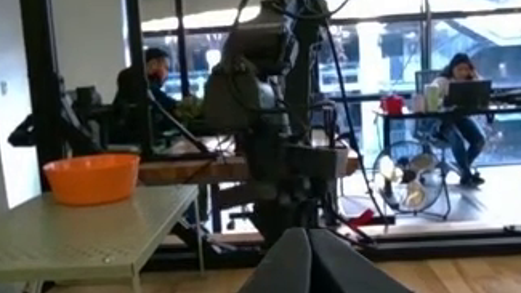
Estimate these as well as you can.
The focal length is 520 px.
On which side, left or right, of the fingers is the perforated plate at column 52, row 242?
left
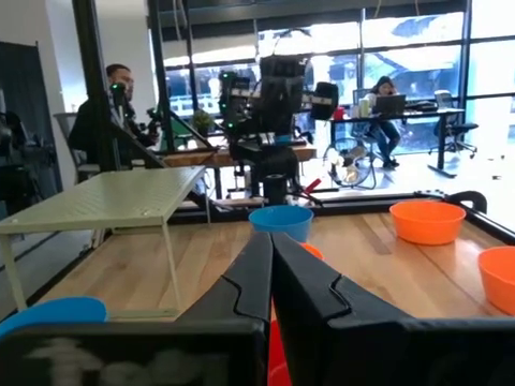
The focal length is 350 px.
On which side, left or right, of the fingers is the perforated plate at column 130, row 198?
left
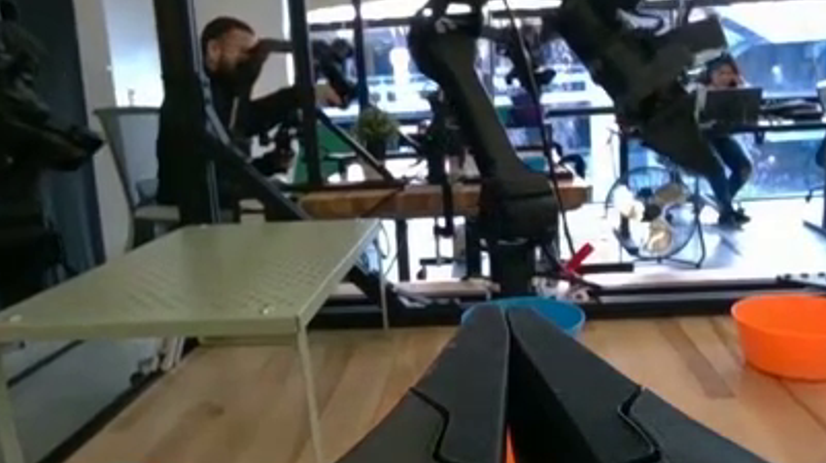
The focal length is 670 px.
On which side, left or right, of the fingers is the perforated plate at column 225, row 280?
left
